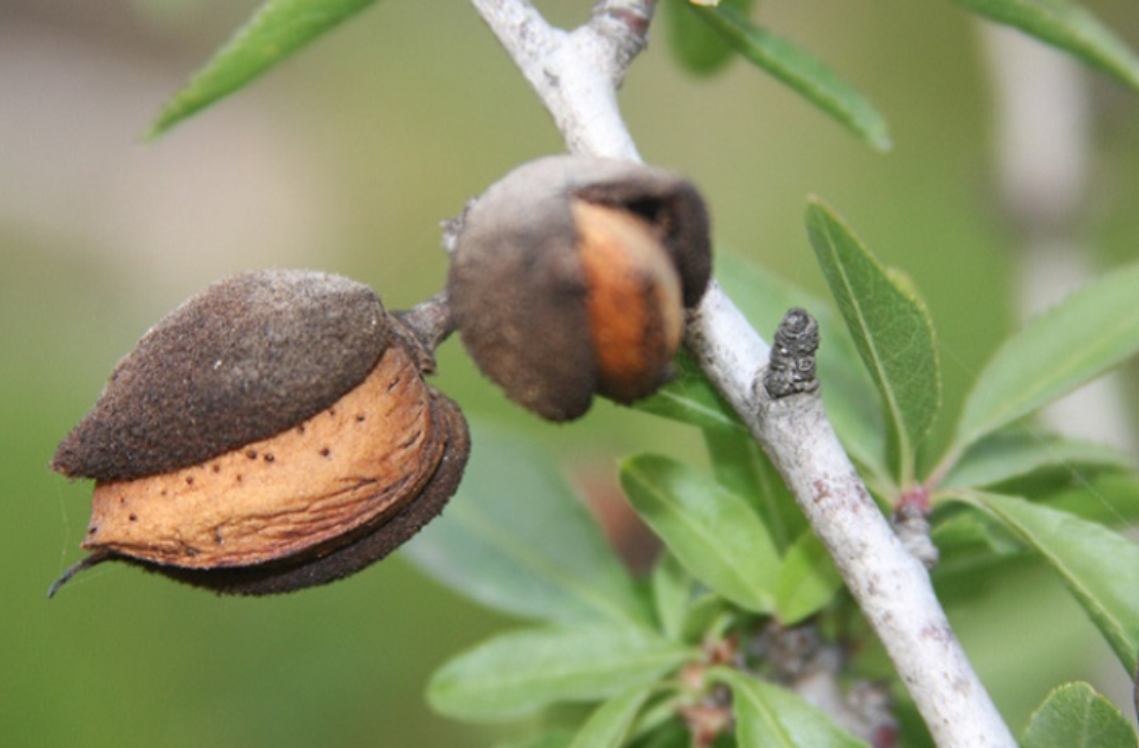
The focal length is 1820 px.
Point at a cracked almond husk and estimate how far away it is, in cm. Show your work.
Pixel: (267, 439)
Edge pixels: (56, 469), (440, 394)
Apparent size = √((440 - 56)² + (469 - 394)²) = 391 px
Physical size ≈ 3.4 cm
Distance = focal length · physical size / apparent size = 1820 · 3.4 / 391 = 15.8 cm
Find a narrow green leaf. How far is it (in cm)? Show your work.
Pixel: (882, 330)
Edge pixels: (817, 200), (908, 477)
Apparent size = √((908 - 817)² + (477 - 200)²) = 292 px
Physical size ≈ 2.8 cm
Distance = focal length · physical size / apparent size = 1820 · 2.8 / 292 = 17.5 cm
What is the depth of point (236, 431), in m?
0.156
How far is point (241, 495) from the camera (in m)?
0.157
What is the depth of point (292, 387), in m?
0.156
